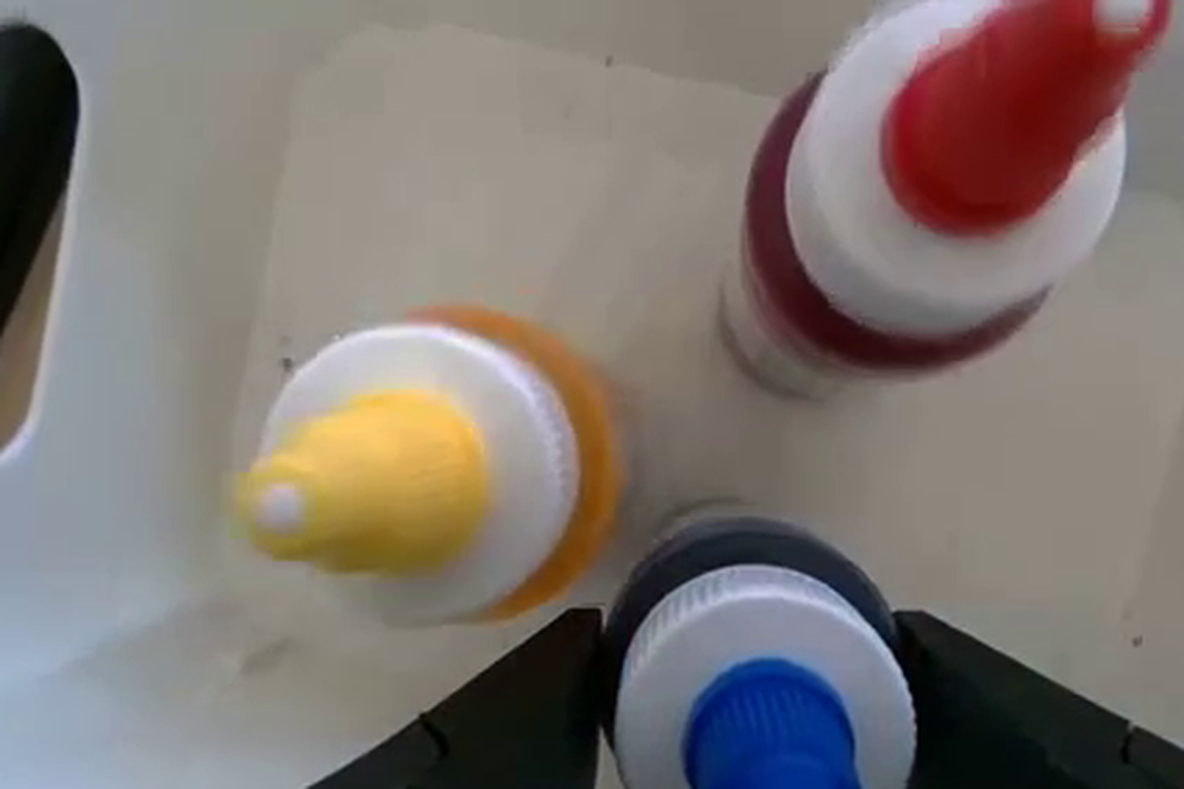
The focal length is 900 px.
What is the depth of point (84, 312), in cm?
12.9
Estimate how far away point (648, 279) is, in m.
0.169
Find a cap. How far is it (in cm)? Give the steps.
Pixel: (1013, 95)
Edges: (962, 40), (1090, 138)
Span in the image = √((1090 − 962)² + (138 − 40)²) = 161 px
Actual span ≈ 1.2 cm
Depth = focal length × actual span ÷ span in the image = 900 × 1.2 ÷ 161 = 6.7 cm
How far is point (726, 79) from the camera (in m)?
0.164
